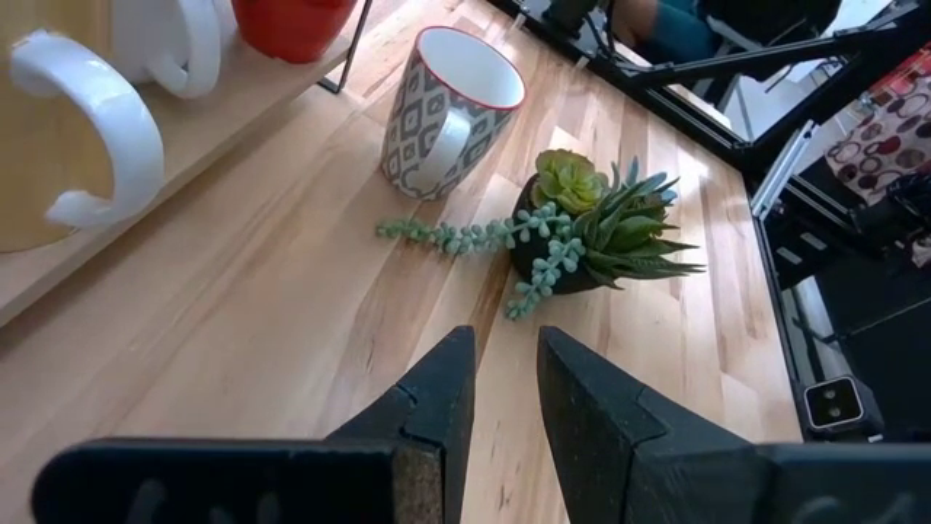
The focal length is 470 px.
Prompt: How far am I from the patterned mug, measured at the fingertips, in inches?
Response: around 8.8 inches

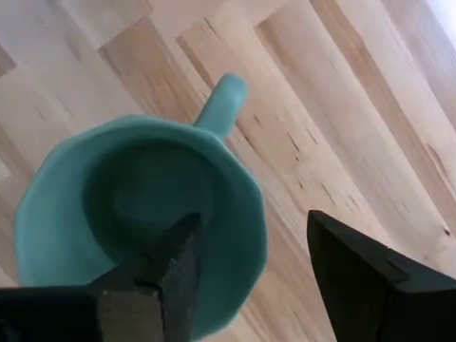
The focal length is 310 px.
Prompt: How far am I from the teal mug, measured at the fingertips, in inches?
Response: around 4.2 inches

